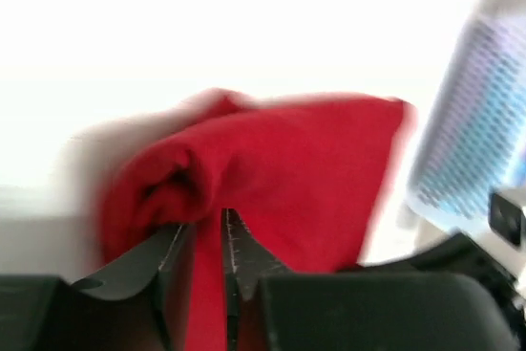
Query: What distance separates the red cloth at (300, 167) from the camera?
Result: 22.3 cm
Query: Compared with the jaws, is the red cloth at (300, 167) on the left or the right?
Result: Right
